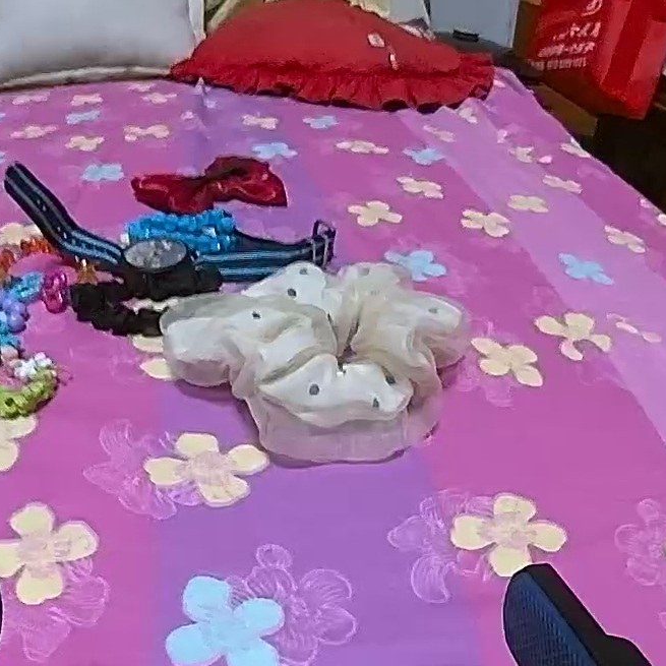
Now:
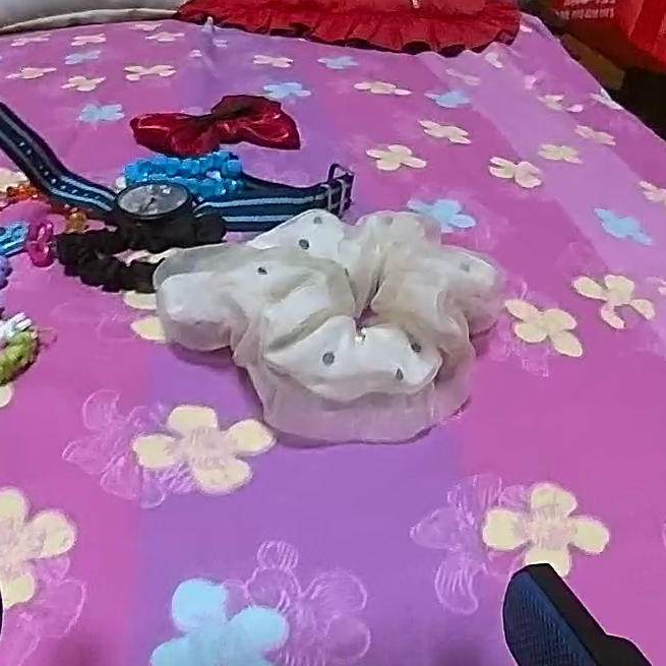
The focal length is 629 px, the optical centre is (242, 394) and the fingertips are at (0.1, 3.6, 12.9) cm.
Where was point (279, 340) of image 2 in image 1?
[270, 374]
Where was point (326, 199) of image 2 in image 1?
[311, 253]
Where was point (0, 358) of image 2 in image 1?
[25, 392]
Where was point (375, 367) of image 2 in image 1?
[355, 398]
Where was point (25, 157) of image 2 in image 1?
[41, 213]
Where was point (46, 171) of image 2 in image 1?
[58, 227]
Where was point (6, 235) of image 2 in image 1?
[23, 284]
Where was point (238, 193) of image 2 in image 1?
[232, 248]
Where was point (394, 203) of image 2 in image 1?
[372, 255]
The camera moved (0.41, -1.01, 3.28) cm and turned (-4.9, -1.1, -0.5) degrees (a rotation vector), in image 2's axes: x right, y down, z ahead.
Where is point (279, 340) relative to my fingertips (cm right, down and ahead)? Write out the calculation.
In image 1: (270, 374)
Lens distortion: small
Without the rotation = (270, 374) rotated by (4.9, 1.1, 0.5) degrees = (283, 320)
Parallax in y = 320 − 340 = -20 px
Pixels from centre = 320 − 394 = -74 px
Depth = (focal length × move down − pixels from centre × move ahead) / parallax = (629 × (-1.01) − (-74) × 3.28) / (-20) = (-635.29 − (-242.72)) / (-20) = -392.57 / (-20) = 19.6 cm
Right of the camera = (x − centre x) × depth / focal length = (279 − 242) × 19.6 / 629 = 1.2 cm
Down from the camera = (y − centre y) × depth / focal length = (340 − 394) × 19.6 / 629 = -1.7 cm
From the fingertips = (right, down, depth) − fingertips = (1.2, -1.7, 19.6) − (0.1, 3.6, 12.9) = (1.1, -5.3, 6.7) cm
Between the fingers? no
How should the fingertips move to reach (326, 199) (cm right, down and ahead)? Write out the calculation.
In image 1: (311, 253)
Lens distortion: small
Without the rotation = (311, 253) rotated by (4.9, 1.1, 0.5) degrees = (327, 196)
Parallax in y = 196 − 199 = -3 px, too small to triangulate
Depth ≈ 30.2 cm
Right of the camera ≈ 4.2 cm
Down from the camera ≈ -9.8 cm
From the fingertips = (right, down, depth) − fingertips = (4.2, -9.8, 30.2) − (0.1, 3.6, 12.9) = (4.1, -13.4, 17.3) cm
Between the fingers? no
